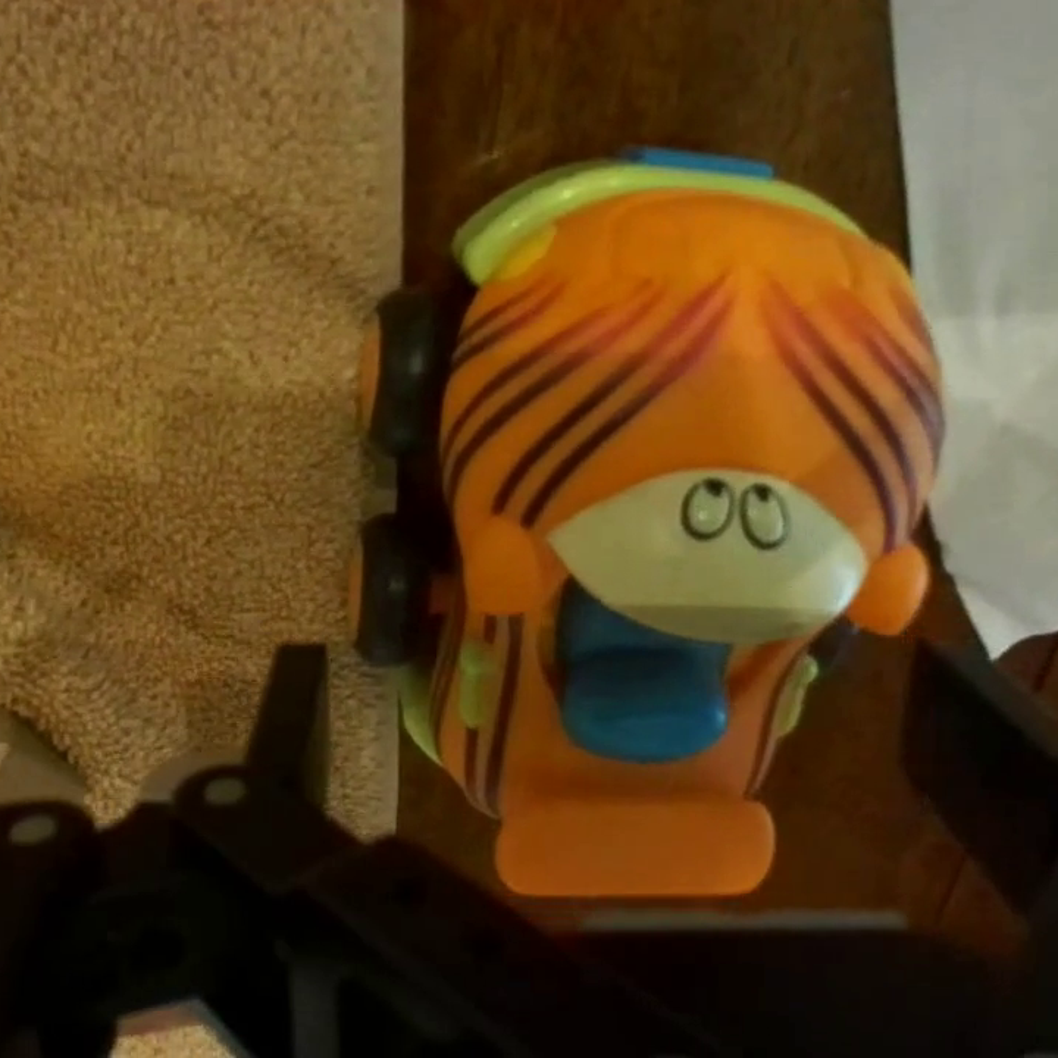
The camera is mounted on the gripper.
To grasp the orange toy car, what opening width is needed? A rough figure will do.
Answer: 4 inches.
